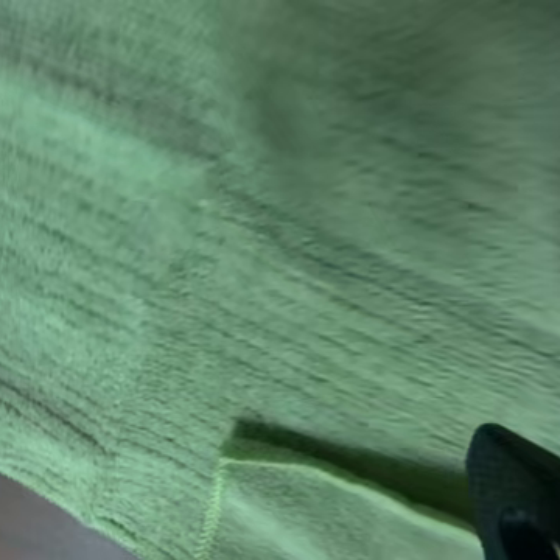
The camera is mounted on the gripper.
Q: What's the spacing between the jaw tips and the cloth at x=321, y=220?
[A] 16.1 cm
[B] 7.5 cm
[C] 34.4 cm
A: [B]
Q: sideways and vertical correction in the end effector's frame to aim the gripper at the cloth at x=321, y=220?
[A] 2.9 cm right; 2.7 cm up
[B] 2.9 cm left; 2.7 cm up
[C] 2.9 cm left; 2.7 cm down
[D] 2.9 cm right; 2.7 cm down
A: [A]
